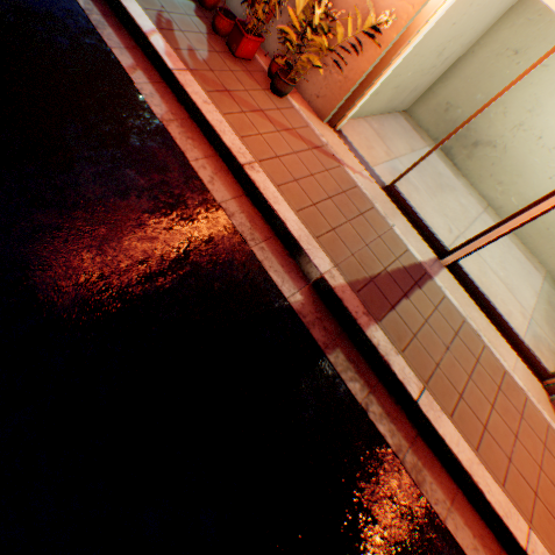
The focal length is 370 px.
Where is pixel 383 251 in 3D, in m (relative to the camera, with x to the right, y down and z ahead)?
(1.21, -0.33, 4.41)

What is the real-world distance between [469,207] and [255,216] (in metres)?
4.53

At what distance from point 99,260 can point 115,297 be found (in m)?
0.31

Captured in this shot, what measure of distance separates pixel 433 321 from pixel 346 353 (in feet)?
4.23

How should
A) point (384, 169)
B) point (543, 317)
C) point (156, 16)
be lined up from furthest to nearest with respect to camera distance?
point (543, 317)
point (384, 169)
point (156, 16)

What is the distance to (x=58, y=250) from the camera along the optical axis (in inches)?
99.0

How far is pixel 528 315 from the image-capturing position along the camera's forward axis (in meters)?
5.71

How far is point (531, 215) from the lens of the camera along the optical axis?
423cm

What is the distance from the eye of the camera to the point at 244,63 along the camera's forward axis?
15.6 ft

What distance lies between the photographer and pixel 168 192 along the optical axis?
3300 millimetres

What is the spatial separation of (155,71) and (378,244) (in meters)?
3.26

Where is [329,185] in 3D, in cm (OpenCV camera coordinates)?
(61, -113, 446)

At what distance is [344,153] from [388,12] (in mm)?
1685

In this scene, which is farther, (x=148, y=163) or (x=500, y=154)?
(x=500, y=154)

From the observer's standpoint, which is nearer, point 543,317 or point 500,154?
point 543,317

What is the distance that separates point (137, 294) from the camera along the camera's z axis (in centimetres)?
271

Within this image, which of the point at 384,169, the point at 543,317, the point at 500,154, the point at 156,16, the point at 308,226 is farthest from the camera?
the point at 500,154

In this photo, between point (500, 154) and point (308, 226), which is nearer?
point (308, 226)

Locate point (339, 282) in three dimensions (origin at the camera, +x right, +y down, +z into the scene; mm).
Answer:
(585, 21, 3717)

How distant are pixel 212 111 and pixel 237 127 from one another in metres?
0.33

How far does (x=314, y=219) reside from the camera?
398 cm

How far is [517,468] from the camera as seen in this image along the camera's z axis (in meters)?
3.89

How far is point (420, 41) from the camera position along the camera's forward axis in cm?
474
